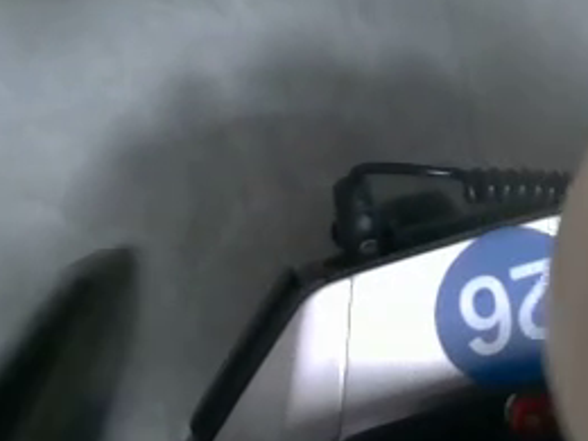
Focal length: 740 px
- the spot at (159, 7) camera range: 64cm.
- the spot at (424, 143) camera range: 68cm.
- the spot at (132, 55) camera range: 64cm.
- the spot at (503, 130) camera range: 68cm.
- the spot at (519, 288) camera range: 44cm.
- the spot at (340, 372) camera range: 43cm.
